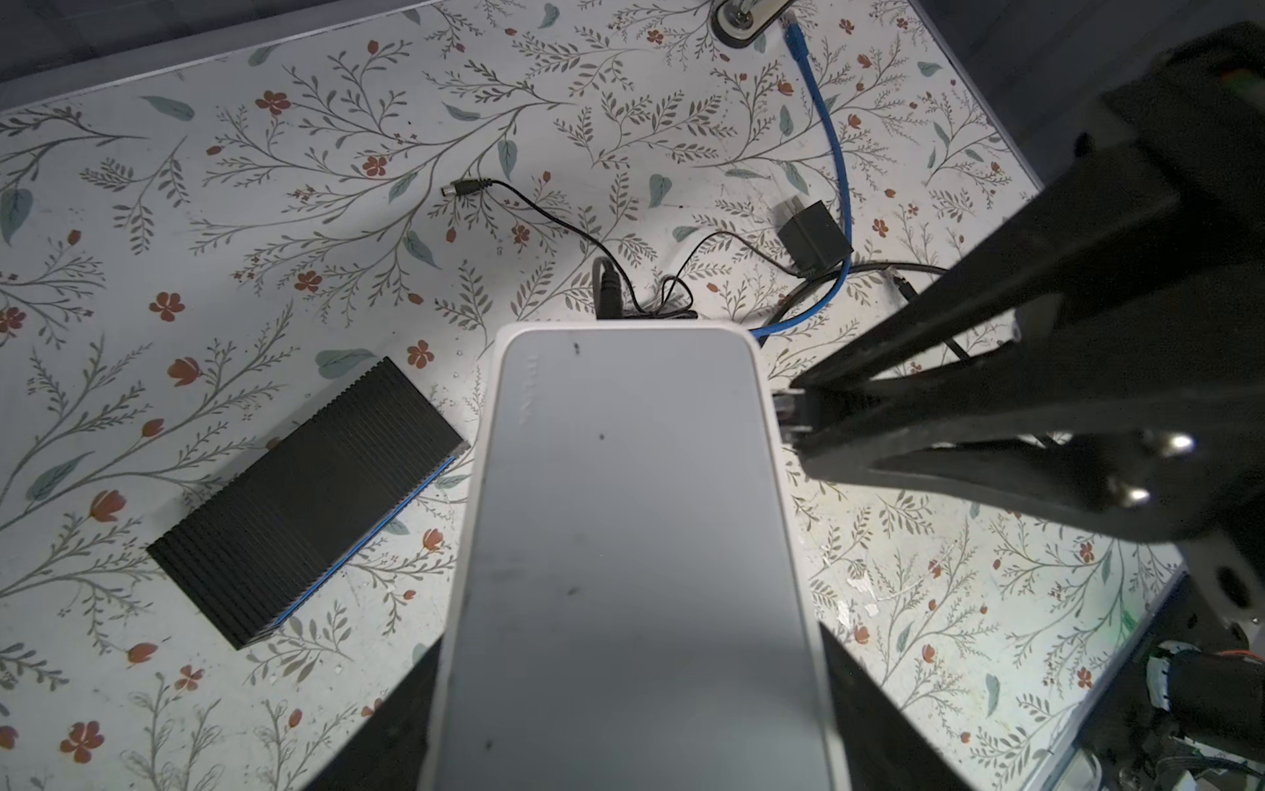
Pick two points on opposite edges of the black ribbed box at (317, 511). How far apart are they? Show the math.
Physical span ≈ 6.8 cm
Edges: (269, 451), (352, 555)
Span in the image = √((352 - 269)² + (555 - 451)²) = 133 px
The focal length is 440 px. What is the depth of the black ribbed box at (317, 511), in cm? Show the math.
Depth = focal length × physical span / span in the image = 440 × 6.8 / 133 = 22.5 cm
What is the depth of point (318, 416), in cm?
24.5
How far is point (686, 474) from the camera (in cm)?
9.8
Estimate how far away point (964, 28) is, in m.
0.52
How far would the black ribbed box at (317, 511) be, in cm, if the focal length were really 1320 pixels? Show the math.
Depth = focal length × physical span / span in the image = 1320 × 6.8 / 133 = 67.5 cm
